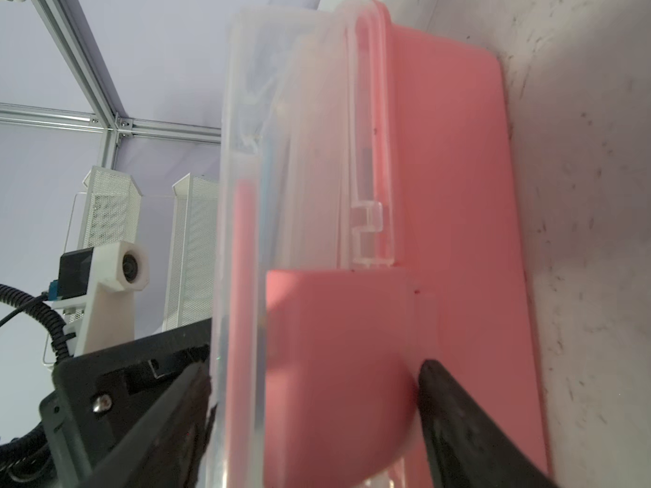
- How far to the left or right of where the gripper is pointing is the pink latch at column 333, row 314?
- right: 0.006 meters
